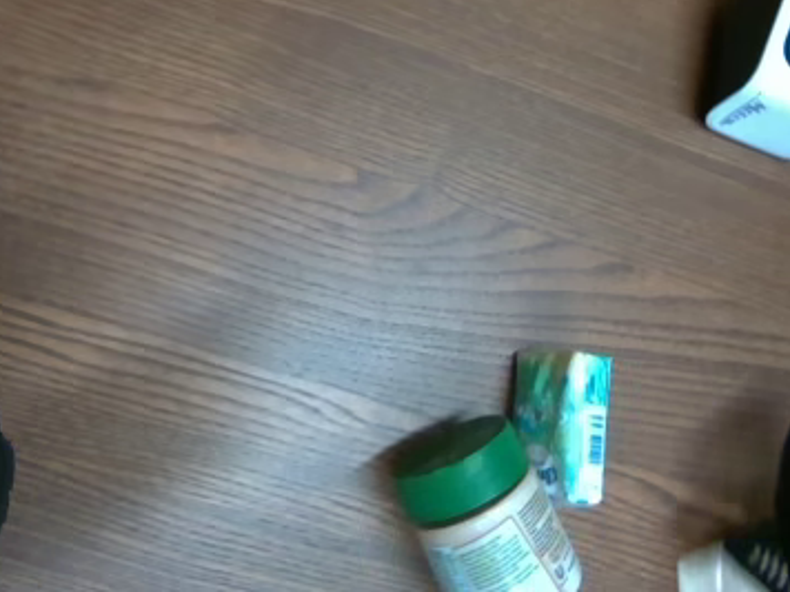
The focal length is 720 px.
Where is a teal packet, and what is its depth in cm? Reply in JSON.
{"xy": [562, 378], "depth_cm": 37.8}
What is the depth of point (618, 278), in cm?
45.2
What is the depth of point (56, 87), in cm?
39.0
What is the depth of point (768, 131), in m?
0.479
